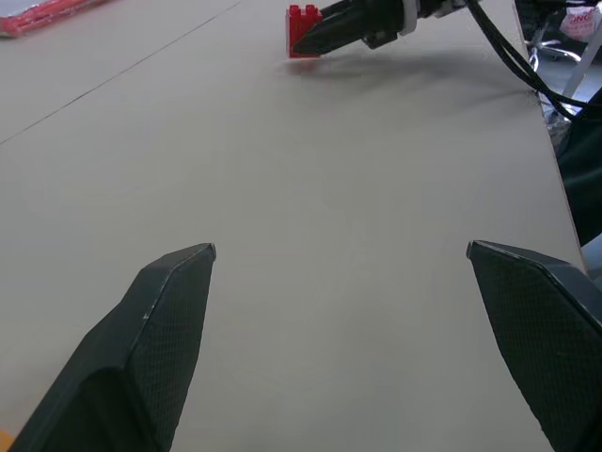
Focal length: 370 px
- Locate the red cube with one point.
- (304, 21)
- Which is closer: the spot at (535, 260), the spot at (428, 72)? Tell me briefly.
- The spot at (535, 260) is the nearer one.
